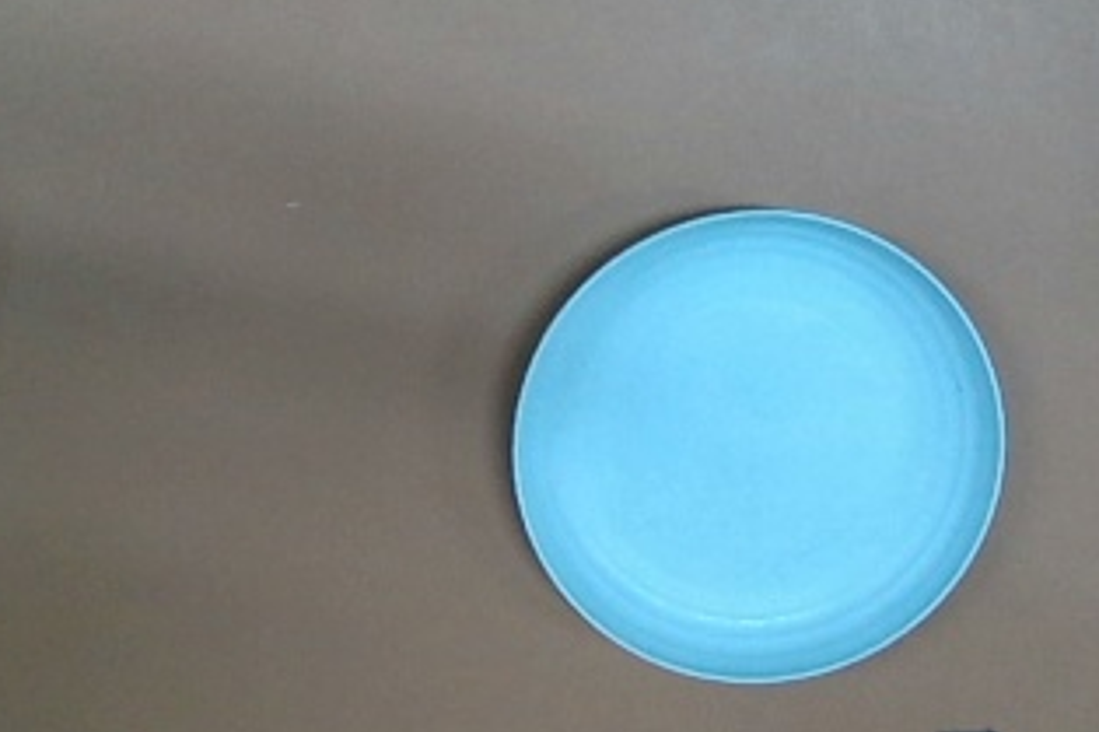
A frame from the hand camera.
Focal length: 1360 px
Input: Would the NumPy slice img[:, :img.shape[1] // 2] include the part of the blue plate seen at <757, 422>?
Output: No
Input: A crop window starts centred on the image; to bring it closer to the blue plate seen at <757, 422>, should it slide left or right?
Output: Right
